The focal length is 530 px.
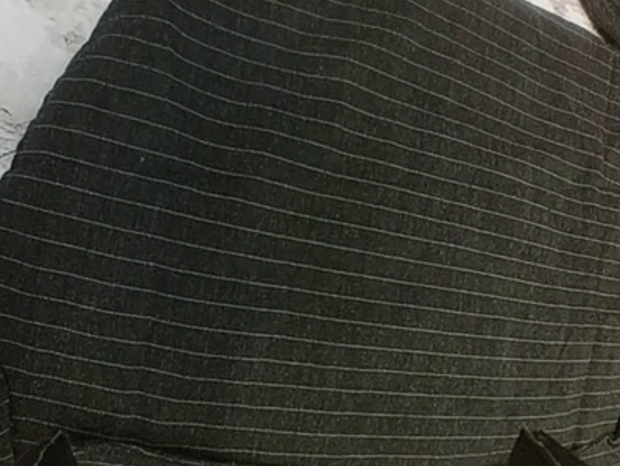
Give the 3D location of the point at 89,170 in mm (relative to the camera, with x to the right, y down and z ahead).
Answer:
(-92, -25, 206)

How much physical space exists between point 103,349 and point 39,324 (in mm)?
30

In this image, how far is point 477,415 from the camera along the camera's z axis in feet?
0.913

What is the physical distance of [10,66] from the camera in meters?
0.207

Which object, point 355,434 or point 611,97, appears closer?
point 355,434

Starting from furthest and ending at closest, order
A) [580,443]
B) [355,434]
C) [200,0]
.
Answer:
1. [580,443]
2. [355,434]
3. [200,0]

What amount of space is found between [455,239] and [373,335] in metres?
0.070

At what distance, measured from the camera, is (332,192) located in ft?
0.830

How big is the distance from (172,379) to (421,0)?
23.9cm

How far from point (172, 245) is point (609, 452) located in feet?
1.088

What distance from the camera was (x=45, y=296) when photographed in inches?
7.83

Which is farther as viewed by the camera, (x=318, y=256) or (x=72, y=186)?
(x=318, y=256)

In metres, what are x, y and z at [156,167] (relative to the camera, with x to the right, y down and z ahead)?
(-0.066, -0.028, 0.219)

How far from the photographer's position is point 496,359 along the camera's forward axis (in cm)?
28.4

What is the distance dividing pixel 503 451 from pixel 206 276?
206mm

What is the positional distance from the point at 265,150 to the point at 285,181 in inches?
0.68

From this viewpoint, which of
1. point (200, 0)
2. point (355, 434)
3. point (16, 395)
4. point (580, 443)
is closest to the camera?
point (16, 395)

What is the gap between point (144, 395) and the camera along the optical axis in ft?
0.712

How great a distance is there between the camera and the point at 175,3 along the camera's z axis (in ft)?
0.729

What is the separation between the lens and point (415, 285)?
10.52 inches

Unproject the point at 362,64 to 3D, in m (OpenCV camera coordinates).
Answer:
(0.027, -0.087, 0.261)

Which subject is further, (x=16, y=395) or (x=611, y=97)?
(x=611, y=97)

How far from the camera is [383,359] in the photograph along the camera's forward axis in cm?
25.9
